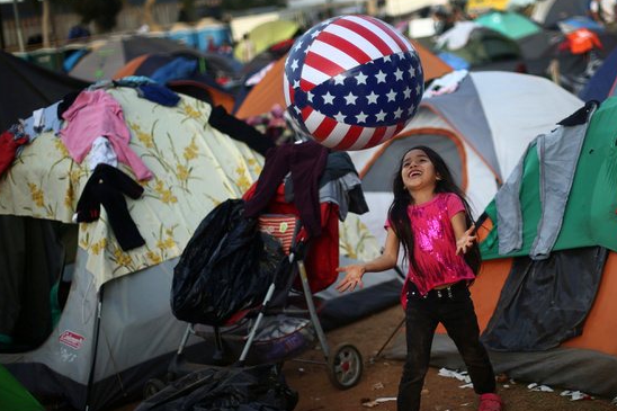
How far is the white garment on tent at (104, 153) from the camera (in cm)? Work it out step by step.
Edges: (106, 137), (91, 171)
Physical span ≈ 26.9 cm
Span in the image = √((106 - 91)² + (171 - 137)²) = 37 px
Focal length ≈ 750 px
Depth = focal length · physical span / span in the image = 750 · 26.9 / 37 = 545.3 cm
